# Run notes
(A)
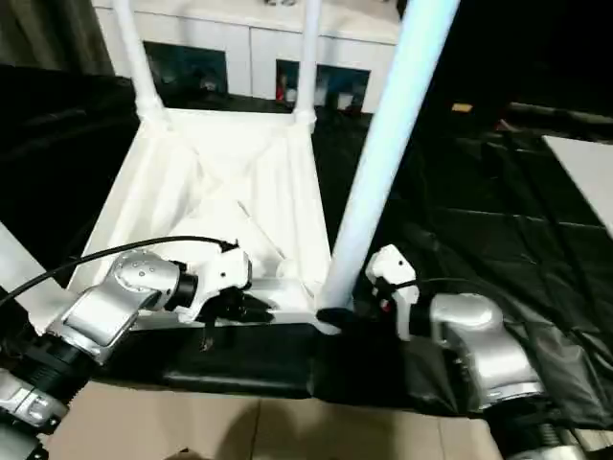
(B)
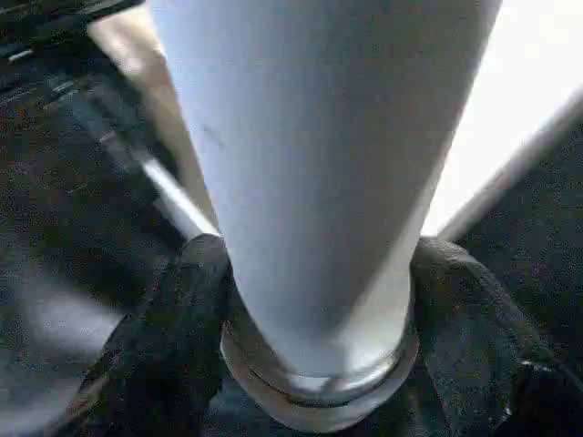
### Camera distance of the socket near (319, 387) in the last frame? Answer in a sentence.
The camera is 8.9 cm from the socket near (319, 387) in the last frame.

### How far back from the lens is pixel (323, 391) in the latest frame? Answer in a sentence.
I'd say 8.9 cm.

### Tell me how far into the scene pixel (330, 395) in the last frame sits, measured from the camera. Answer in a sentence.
That's 8.9 cm.

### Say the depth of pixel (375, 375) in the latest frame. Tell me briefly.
Somewhere near 8.9 cm.

